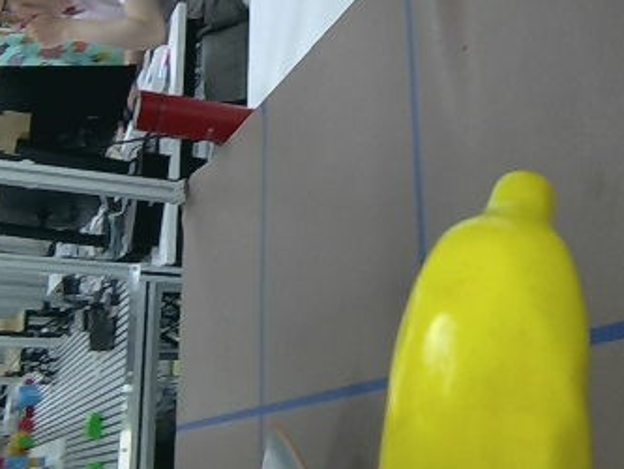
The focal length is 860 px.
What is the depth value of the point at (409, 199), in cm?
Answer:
Looks like 74.8 centimetres.
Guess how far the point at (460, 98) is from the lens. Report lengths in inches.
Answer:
Looks like 26.9 inches.
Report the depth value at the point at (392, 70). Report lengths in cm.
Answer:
It's roughly 80.1 centimetres from the lens.
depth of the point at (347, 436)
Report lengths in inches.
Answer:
I'd say 32.5 inches.
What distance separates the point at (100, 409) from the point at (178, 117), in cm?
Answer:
Close to 109.8 centimetres.
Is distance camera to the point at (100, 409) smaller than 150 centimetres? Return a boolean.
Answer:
False
